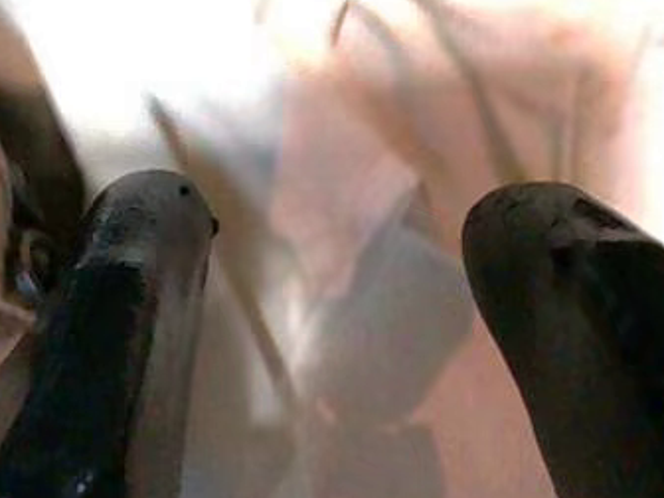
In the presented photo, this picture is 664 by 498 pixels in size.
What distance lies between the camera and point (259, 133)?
0.121 meters

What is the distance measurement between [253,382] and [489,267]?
0.045 m

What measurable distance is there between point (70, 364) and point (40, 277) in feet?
0.104

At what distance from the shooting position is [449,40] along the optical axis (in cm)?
13.2

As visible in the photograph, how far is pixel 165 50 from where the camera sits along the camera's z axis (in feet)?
0.395

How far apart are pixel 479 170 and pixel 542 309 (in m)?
0.051

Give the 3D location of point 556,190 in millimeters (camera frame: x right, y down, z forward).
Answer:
(26, -7, 95)

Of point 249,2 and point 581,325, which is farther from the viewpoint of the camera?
point 249,2

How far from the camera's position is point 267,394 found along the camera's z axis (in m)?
0.125

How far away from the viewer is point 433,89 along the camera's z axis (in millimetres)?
131

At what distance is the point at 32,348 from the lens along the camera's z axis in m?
0.066

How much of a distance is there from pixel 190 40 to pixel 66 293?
63 millimetres

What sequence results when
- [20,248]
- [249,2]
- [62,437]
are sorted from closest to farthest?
[62,437] < [20,248] < [249,2]

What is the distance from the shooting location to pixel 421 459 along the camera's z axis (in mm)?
123

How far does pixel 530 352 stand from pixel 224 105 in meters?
0.060

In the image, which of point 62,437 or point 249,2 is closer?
point 62,437

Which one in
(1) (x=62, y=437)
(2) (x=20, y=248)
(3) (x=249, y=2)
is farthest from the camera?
(3) (x=249, y=2)

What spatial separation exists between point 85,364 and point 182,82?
0.215ft

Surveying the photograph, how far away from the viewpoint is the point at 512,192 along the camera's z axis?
0.098 m

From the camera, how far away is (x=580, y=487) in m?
0.078

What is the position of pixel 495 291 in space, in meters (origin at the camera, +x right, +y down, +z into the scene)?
(0.019, 0.005, 0.097)

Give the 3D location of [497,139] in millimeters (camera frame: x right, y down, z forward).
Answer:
(27, -18, 131)
